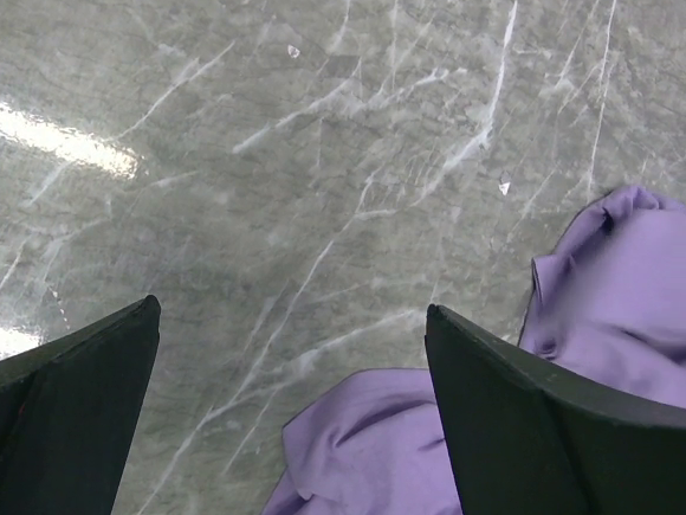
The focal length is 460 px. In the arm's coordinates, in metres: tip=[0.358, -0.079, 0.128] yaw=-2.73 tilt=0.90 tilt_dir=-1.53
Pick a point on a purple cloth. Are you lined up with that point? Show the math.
Purple cloth: at (367, 474)
Spot straight below the gripper: (212, 276)
Error right in the picture ≈ 0.094 m
Error up in the picture ≈ -0.126 m
Picture right, in the arm's axes = (cos(yaw), sin(yaw)) = (cos(-2.73), sin(-2.73)) = (-0.916, -0.400)
Picture up, in the arm's axes = (-sin(yaw), cos(yaw)) = (0.400, -0.916)
Move = error right × picture right + error up × picture up = 0.094 × (-0.916, -0.400) + (-0.126) × (0.400, -0.916) = (-0.137, 0.078) m
Goal = tip + move = (0.358, -0.079) + (-0.137, 0.078) = (0.221, -0.001) m
Distance to move = √((-0.137)² + 0.078²) = 0.158 m
Lined up (within 0.02 m)? 0.158 ≥ 0.02, so no
